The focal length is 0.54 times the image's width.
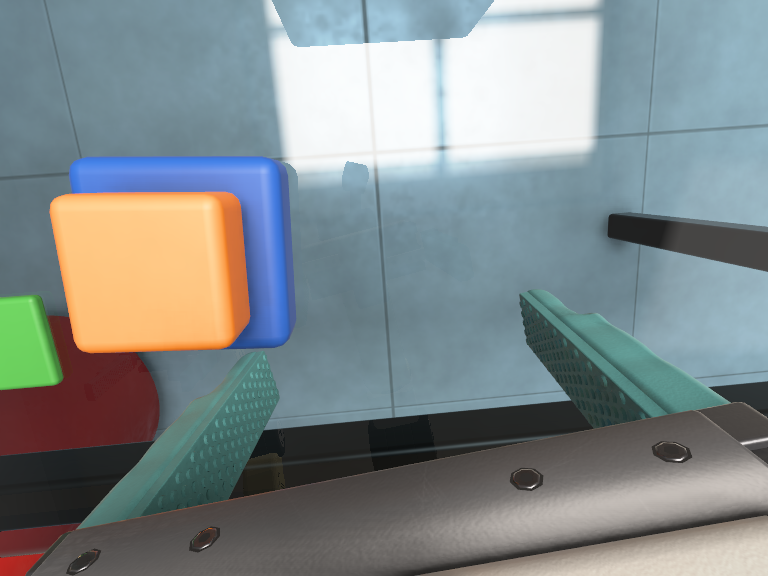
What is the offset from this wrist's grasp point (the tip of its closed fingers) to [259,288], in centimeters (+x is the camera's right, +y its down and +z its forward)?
(-6.1, -2.5, 1.1)

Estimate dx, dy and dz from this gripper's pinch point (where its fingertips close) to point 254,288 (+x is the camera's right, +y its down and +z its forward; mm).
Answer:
(-64, -25, 10)

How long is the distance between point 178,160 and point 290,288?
0.243 ft

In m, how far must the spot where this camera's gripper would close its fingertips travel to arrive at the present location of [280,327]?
0.06

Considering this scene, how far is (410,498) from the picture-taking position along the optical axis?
64mm

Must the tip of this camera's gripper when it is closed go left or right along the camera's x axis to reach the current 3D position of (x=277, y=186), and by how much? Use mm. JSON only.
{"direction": "left", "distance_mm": 52}

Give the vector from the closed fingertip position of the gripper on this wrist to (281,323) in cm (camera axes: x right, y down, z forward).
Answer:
(-5.3, -0.9, 1.7)

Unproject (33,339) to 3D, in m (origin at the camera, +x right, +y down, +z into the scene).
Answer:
(-0.181, 0.027, 0.221)

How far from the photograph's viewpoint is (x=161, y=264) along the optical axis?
0.15 m

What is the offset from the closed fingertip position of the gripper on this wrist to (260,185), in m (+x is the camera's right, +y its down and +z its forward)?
(-0.058, -0.070, 0.000)

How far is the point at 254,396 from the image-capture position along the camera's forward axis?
0.16m

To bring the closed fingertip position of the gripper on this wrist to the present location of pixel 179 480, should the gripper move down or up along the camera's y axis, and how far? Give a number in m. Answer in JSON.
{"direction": "down", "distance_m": 0.024}

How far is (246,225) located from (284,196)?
2.3 cm

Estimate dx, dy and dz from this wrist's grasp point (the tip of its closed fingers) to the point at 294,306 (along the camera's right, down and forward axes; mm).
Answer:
(-51, -16, 37)

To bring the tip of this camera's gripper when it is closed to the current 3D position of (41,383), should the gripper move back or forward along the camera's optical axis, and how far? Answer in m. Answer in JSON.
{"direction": "forward", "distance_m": 0.043}

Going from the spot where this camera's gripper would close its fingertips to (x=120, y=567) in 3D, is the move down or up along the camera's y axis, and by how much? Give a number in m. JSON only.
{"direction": "down", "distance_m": 0.017}

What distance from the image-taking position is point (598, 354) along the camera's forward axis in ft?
0.37

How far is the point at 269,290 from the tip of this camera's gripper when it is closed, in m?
0.06

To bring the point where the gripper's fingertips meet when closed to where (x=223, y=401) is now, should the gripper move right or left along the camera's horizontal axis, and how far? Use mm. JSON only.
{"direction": "left", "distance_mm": 59}

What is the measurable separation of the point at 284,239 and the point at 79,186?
0.284ft
